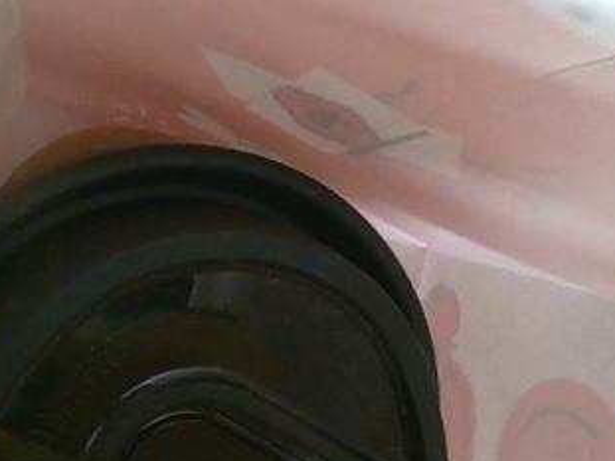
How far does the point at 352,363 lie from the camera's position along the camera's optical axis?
113 mm

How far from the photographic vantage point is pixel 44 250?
10.5 cm

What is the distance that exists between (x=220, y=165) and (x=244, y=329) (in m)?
0.026

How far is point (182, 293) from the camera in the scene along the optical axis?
10.3 centimetres

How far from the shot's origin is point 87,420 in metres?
0.100

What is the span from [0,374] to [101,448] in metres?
0.016

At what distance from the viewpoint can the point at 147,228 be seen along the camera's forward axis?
104 millimetres

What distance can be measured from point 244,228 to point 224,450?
0.031 meters

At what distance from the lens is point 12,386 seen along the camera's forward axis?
0.095 metres

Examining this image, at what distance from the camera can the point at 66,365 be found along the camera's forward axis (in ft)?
0.324

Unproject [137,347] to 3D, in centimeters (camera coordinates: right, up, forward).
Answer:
(-2.3, -1.6, 10.2)

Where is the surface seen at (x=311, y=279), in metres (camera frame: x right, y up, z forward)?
(0.000, -0.007, 0.109)

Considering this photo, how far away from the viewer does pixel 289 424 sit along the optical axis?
0.346 feet

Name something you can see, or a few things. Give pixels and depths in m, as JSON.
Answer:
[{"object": "coffee cup", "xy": [137, 408], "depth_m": 0.099}]
